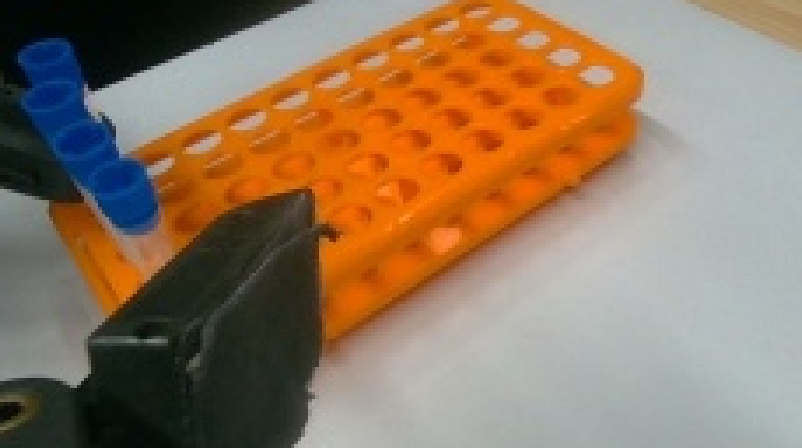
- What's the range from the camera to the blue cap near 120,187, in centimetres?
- I'd say 21.7 centimetres.
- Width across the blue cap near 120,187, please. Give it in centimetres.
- About 1.6 centimetres across.
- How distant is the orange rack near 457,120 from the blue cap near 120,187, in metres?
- About 0.158 metres, straight-line.
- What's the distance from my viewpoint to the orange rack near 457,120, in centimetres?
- It's about 34.5 centimetres away.
